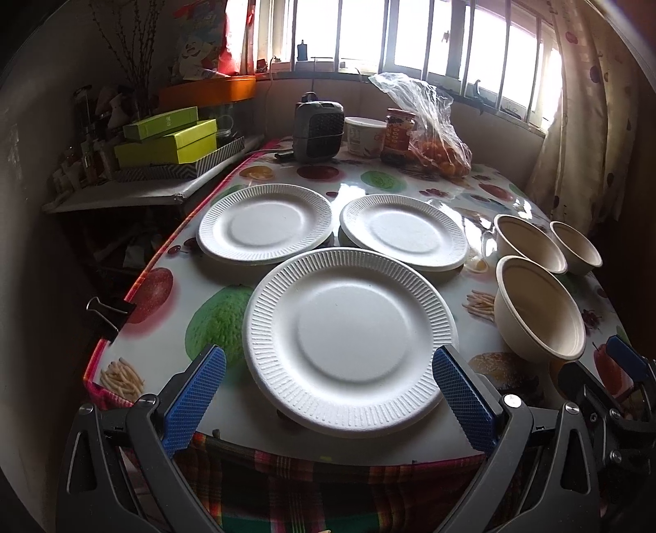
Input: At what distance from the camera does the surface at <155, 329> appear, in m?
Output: 0.195 m
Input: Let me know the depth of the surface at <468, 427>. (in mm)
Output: 69 mm
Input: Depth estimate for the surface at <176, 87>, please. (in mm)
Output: 472 mm
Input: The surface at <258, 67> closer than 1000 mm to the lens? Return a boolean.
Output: true
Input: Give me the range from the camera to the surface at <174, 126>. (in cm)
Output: 40.5 cm
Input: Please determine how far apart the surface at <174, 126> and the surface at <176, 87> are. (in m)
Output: 0.246 m
